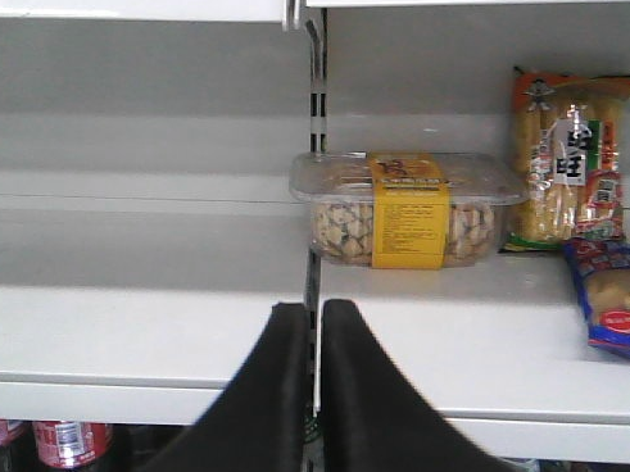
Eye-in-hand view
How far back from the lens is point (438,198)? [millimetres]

606

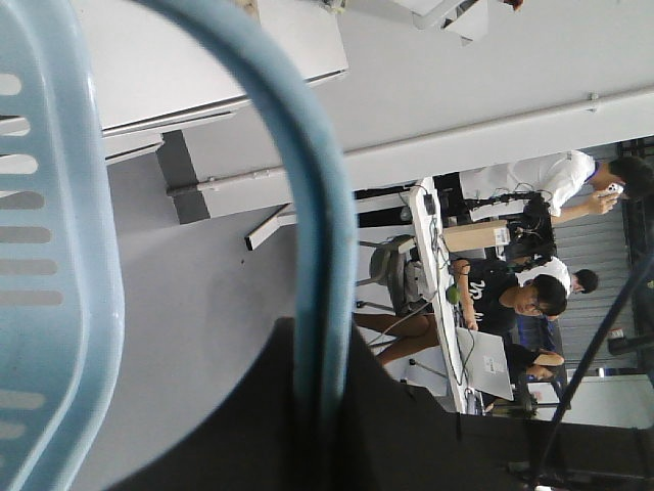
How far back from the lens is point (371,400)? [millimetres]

78

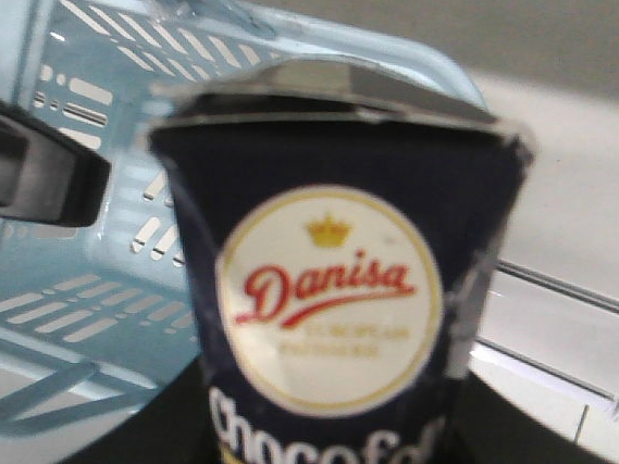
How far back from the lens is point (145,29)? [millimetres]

281

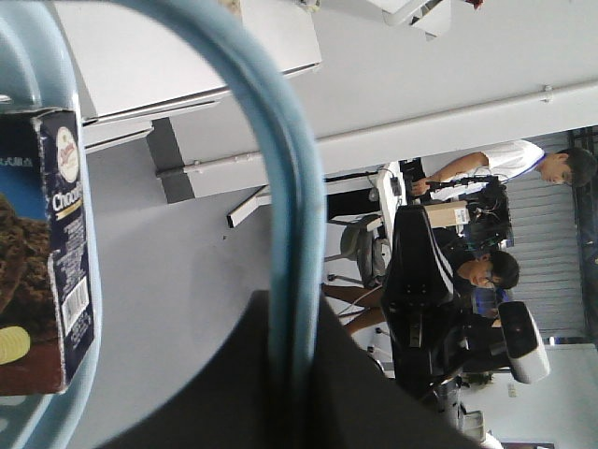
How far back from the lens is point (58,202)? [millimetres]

212

